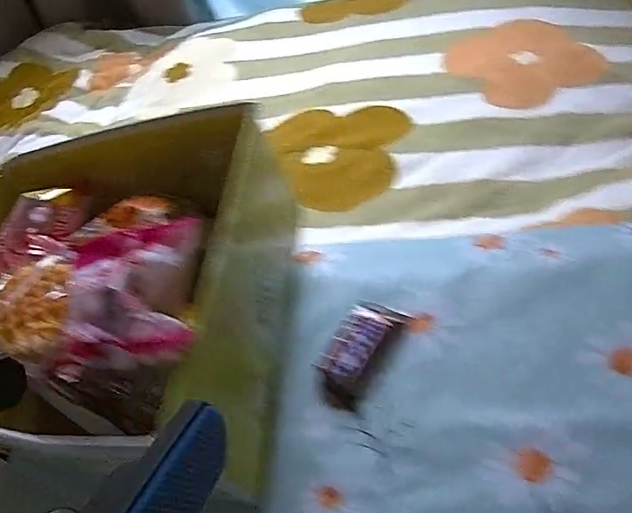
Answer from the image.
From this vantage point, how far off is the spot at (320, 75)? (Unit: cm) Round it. Estimated at 100 cm.
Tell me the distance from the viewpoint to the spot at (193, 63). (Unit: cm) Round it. I'd estimate 114 cm.
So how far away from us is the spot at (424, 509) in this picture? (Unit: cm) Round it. Estimated at 29 cm.
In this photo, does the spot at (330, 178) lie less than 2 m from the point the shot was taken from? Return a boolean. True
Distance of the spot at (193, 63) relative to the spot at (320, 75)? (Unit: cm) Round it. Approximately 33 cm.
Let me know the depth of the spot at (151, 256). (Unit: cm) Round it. Depth: 30 cm.
